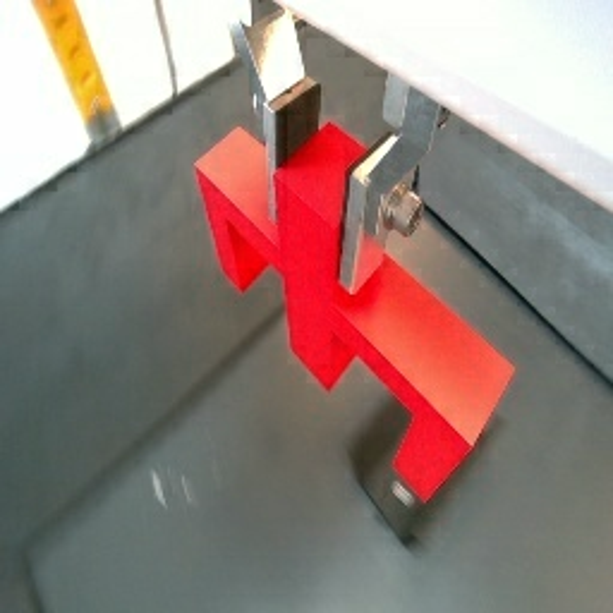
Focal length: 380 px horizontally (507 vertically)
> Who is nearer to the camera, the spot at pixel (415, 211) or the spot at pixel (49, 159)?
Looking at the spot at pixel (415, 211) and the spot at pixel (49, 159), the camera sits closer to the spot at pixel (415, 211).
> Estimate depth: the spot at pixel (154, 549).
From the lens, the spot at pixel (154, 549) is about 35.1 centimetres away.
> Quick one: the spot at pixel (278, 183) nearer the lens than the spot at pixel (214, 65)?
Yes
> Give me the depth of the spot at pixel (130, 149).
The distance between the lens and the spot at pixel (130, 149) is 36.4 centimetres.
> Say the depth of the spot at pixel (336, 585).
Along the camera's viewing axis, the spot at pixel (336, 585) is 33.8 centimetres out.
